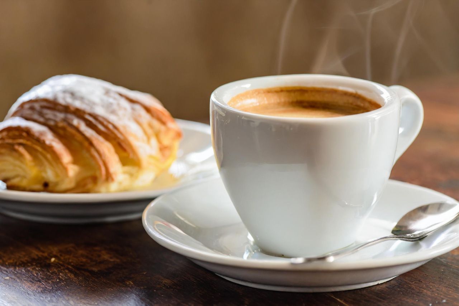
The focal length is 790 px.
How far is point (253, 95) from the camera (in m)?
0.339
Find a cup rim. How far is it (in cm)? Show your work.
Pixel: (365, 83)
Edge pixels: (210, 95), (398, 99)
Size in pixels = √((398 − 210)² + (99 − 95)²) = 188 px
Physical size ≈ 7.4 cm
Distance from the camera = focal length × physical size / size in pixels = 790 × 7.4 / 188 = 31.1 cm
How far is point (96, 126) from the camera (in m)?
0.375
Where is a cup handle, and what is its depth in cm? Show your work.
Pixel: (408, 118)
Edge pixels: (394, 163), (409, 89)
Size in pixels = √((409 − 394)² + (163 − 89)²) = 76 px
Physical size ≈ 3.2 cm
Distance from the camera = focal length × physical size / size in pixels = 790 × 3.2 / 76 = 33.3 cm
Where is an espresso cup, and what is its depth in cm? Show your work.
Pixel: (309, 163)
Edge pixels: (226, 190), (421, 124)
Size in pixels = √((421 − 226)² + (190 − 124)²) = 206 px
Physical size ≈ 7.6 cm
Distance from the camera = focal length × physical size / size in pixels = 790 × 7.6 / 206 = 29.1 cm
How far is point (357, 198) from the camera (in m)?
0.294
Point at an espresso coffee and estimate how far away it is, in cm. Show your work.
Pixel: (302, 101)
Edge pixels: (229, 101), (380, 106)
Size in pixels = √((380 − 229)² + (106 − 101)²) = 151 px
Physical size ≈ 6.6 cm
Distance from the camera = focal length × physical size / size in pixels = 790 × 6.6 / 151 = 34.5 cm
